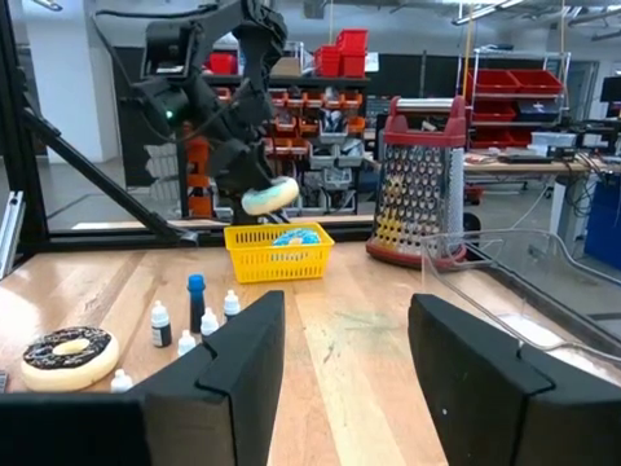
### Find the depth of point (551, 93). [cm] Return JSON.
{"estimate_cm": 327.4}

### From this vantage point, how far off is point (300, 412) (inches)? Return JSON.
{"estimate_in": 13.7}

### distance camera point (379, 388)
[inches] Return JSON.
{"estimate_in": 15.0}

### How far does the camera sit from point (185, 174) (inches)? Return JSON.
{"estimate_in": 102.1}

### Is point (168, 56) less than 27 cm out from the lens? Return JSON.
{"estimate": false}

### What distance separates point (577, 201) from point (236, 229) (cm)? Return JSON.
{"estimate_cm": 294.6}

